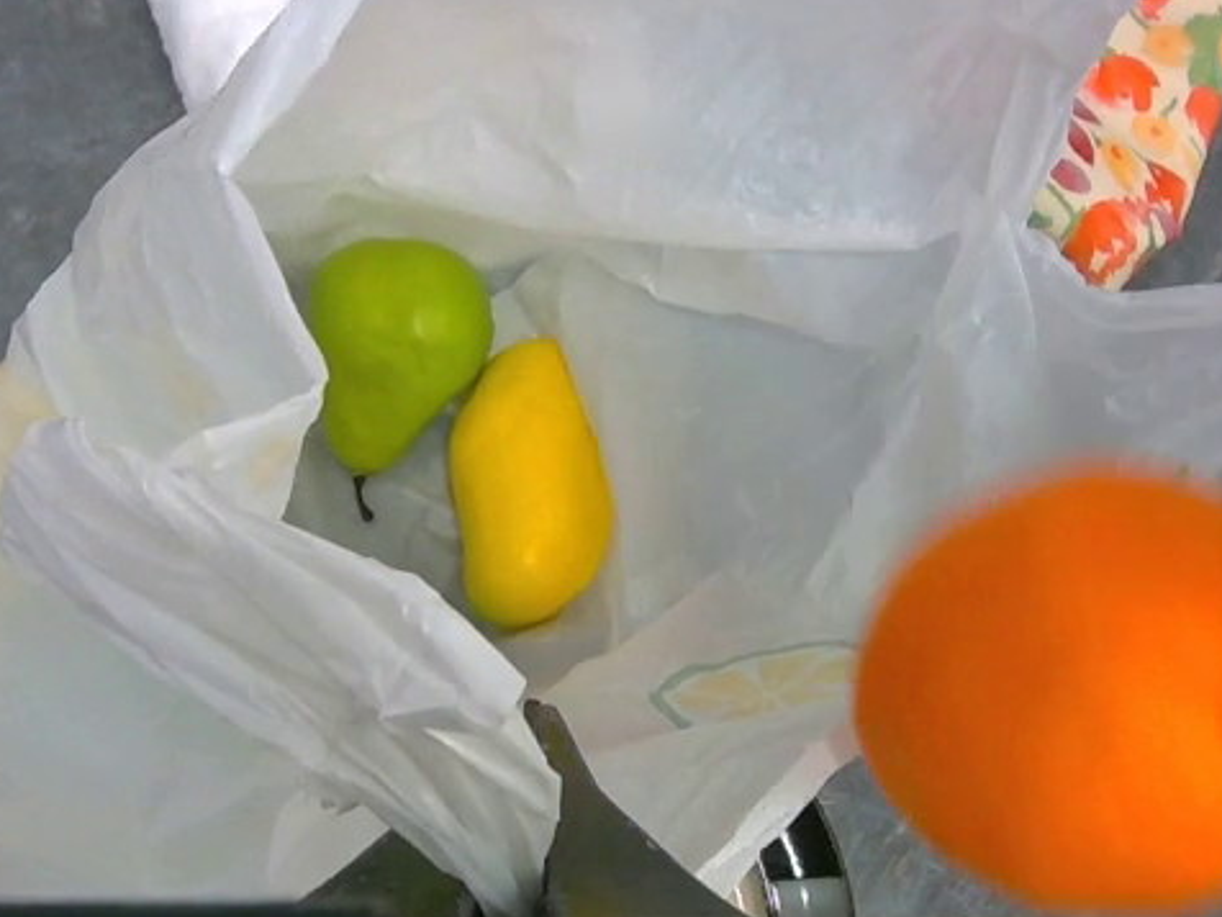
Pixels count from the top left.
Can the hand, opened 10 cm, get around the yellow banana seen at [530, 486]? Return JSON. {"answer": true}
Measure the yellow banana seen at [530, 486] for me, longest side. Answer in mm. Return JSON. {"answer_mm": 110}
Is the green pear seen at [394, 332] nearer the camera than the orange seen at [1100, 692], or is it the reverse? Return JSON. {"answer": "orange"}
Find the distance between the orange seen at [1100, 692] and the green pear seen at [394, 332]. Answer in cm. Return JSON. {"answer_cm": 28.7}
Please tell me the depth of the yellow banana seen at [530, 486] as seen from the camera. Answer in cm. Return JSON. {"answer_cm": 38.0}
